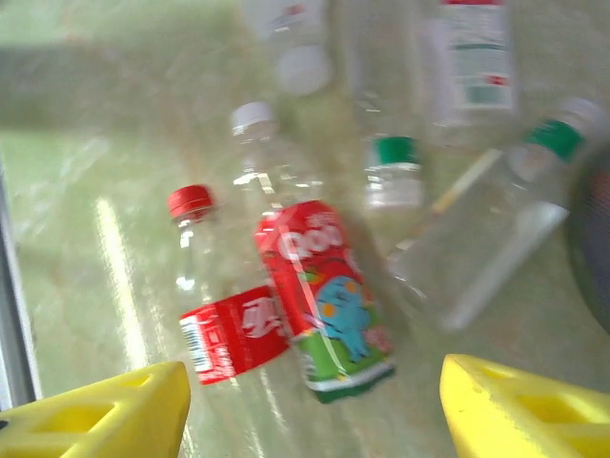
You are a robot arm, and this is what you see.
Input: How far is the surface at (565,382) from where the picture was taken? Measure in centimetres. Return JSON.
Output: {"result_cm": 28.1}
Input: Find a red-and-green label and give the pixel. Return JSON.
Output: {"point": [323, 297]}
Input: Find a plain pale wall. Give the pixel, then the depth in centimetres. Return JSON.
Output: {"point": null, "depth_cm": null}
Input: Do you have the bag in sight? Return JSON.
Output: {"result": false}
